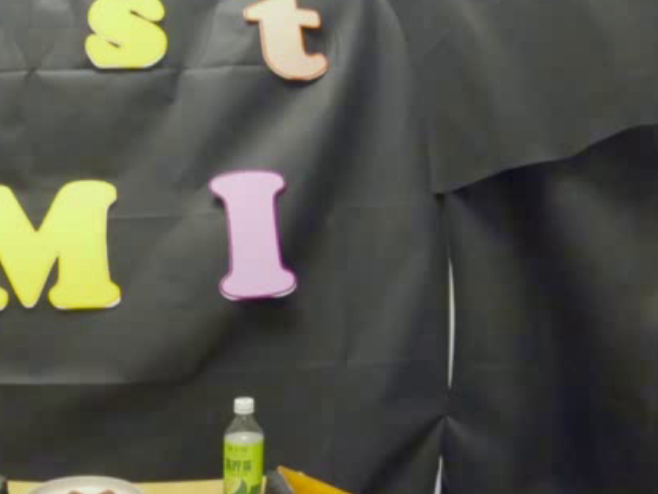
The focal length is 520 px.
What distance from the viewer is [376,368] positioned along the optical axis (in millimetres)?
1125

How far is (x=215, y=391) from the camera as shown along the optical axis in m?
1.000

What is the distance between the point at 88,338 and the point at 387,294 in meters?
0.668

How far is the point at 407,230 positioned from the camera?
3.943 ft

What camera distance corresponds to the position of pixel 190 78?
112.0cm

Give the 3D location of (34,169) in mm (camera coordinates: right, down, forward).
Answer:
(-618, -203, 950)

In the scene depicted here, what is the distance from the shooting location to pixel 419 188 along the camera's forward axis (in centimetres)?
123.0

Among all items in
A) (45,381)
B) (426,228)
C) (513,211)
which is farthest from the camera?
(426,228)

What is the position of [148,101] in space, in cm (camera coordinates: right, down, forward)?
(-38.8, -38.7, 107.3)

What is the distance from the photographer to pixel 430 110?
1.234m

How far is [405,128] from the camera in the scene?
1.252m

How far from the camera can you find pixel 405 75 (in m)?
1.287

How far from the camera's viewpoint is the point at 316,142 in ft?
3.818

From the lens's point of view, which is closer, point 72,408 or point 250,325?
point 72,408

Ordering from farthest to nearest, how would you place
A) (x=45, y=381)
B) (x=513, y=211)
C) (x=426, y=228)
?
(x=426, y=228)
(x=513, y=211)
(x=45, y=381)

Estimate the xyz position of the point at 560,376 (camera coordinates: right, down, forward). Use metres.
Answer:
(0.469, 0.254, 0.886)

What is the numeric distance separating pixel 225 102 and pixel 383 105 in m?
0.399

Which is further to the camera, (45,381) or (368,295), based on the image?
(368,295)

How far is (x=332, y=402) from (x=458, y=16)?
1.047 m

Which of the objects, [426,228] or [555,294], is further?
[426,228]

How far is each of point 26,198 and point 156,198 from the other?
0.287m

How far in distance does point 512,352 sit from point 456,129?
56.0cm

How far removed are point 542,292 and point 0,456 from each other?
1148 mm
